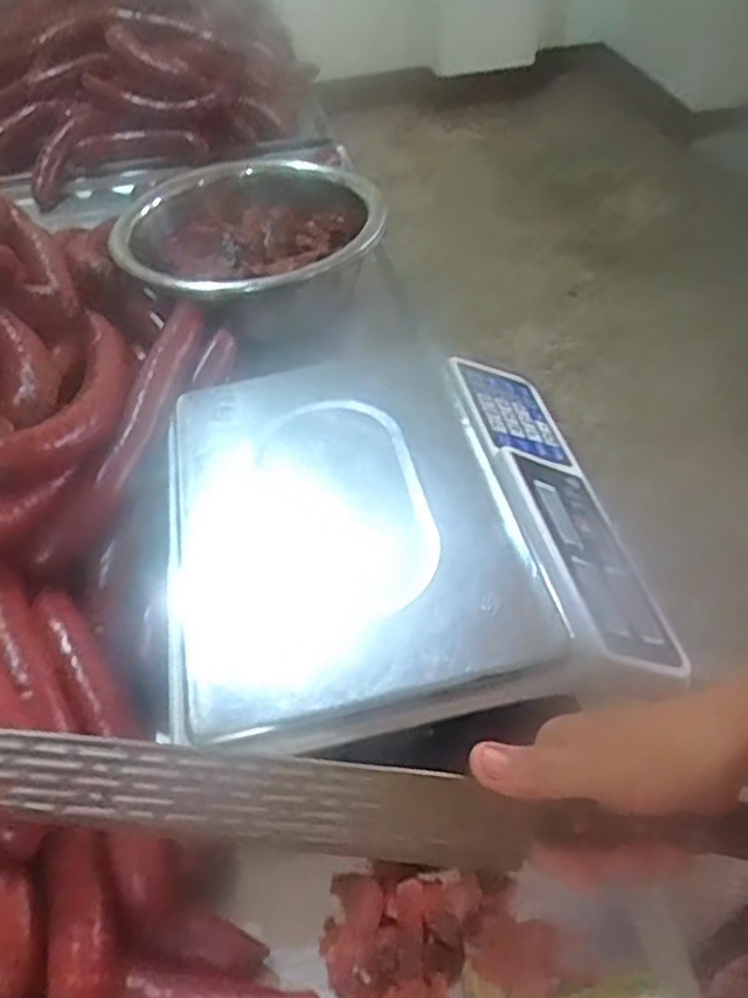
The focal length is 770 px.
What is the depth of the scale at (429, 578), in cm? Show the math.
Edge pixels: (169, 662), (690, 662)
Physical size ~ 38.2 cm
Size in pixels = 690 - 169 = 521 px
Depth = focal length * physical size / size in pixels = 770 * 38.2 / 521 = 56.5 cm
